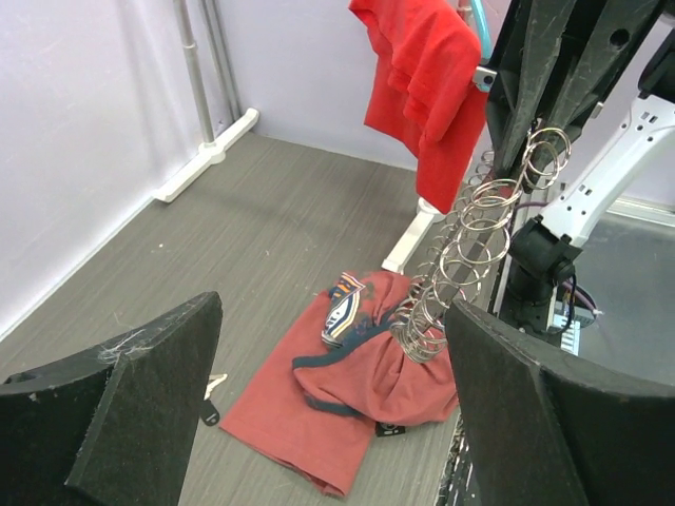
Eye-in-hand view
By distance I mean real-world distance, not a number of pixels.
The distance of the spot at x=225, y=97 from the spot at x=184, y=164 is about 21 centimeters.
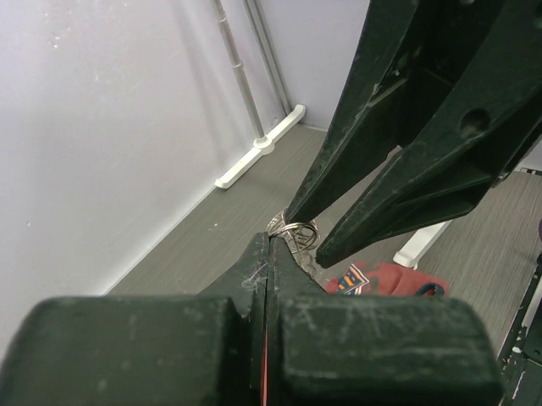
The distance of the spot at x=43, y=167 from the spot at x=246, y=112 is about 52 centimeters.
